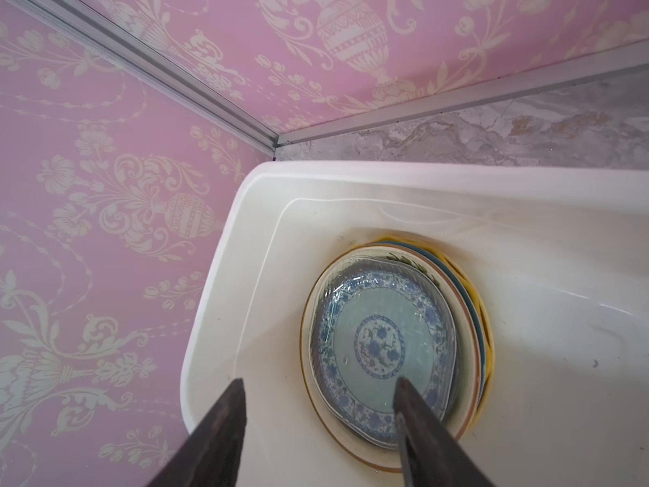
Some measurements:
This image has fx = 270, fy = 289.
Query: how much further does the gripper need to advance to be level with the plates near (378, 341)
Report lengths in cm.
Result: 13.4 cm or so.
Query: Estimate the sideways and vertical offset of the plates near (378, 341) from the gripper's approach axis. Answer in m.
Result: Go 0.062 m right and 0.118 m down.
